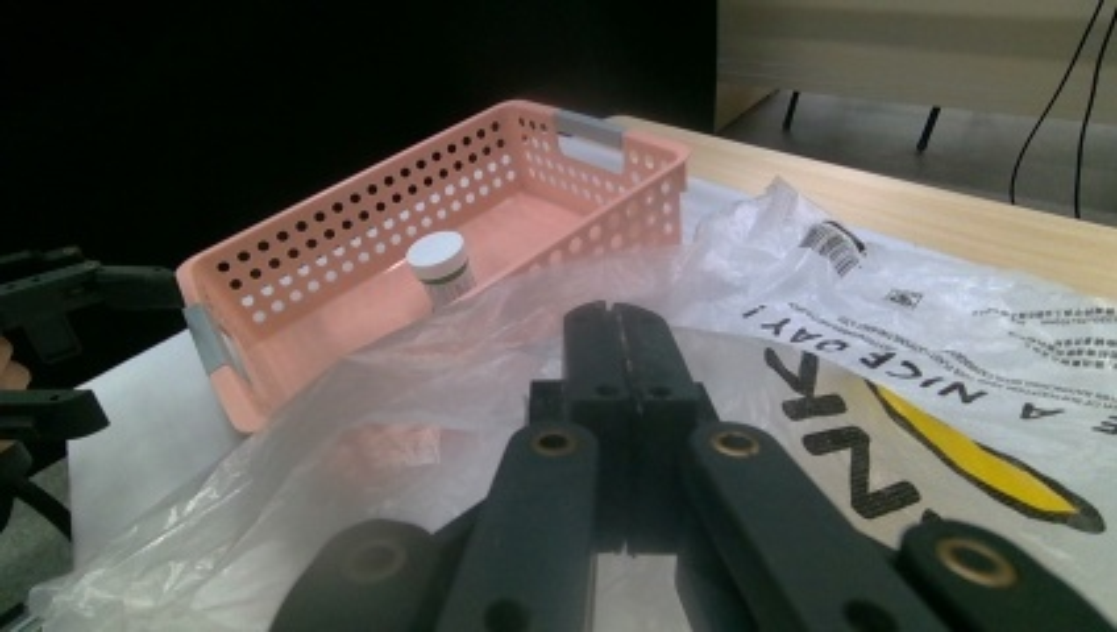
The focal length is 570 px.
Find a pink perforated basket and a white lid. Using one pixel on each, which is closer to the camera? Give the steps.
Pink perforated basket: pixel (301, 288), depth ≈ 43.8 cm
White lid: pixel (435, 254), depth ≈ 38.1 cm
Depths: 38.1 < 43.8
Answer: white lid
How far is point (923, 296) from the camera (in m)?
0.306
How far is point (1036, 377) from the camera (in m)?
0.260
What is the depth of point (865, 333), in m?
0.300
